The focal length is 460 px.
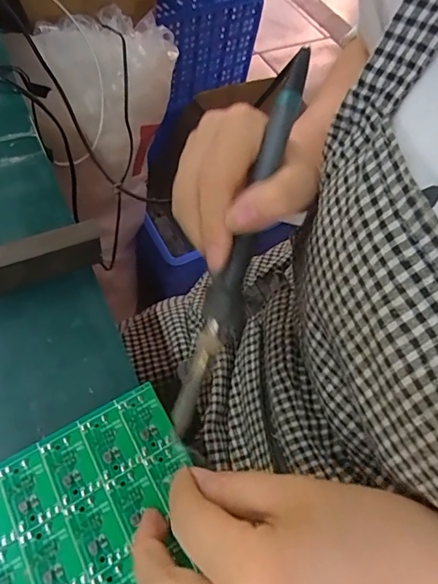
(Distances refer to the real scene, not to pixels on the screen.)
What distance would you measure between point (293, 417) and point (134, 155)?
0.571m

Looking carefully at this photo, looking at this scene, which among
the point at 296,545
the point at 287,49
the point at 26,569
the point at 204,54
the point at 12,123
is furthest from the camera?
the point at 287,49

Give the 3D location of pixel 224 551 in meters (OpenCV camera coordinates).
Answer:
(0.001, 0.087, 0.176)

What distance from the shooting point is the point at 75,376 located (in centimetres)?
26.7

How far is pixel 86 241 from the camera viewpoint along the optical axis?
27.6cm

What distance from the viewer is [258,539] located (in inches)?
6.95

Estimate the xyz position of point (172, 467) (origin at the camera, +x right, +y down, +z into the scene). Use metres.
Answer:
(-0.024, 0.085, 0.248)

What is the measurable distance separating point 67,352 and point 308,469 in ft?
0.509

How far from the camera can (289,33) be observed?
1.698 meters

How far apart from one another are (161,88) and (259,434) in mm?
596

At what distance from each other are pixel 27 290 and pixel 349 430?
197 millimetres

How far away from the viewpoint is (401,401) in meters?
0.182

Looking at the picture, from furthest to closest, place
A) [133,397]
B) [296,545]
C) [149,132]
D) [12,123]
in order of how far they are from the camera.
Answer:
[149,132]
[12,123]
[133,397]
[296,545]

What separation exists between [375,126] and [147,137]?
0.666m

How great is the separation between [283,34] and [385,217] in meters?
1.805

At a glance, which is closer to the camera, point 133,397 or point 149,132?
point 133,397

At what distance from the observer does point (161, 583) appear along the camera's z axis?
0.626 ft

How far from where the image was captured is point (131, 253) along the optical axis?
0.905 m

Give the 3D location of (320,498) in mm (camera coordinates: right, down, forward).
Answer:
(38, 77, 198)

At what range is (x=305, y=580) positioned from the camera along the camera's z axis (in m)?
0.171

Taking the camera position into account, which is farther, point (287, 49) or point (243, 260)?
point (287, 49)

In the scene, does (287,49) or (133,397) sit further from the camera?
(287,49)

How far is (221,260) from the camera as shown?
0.722ft
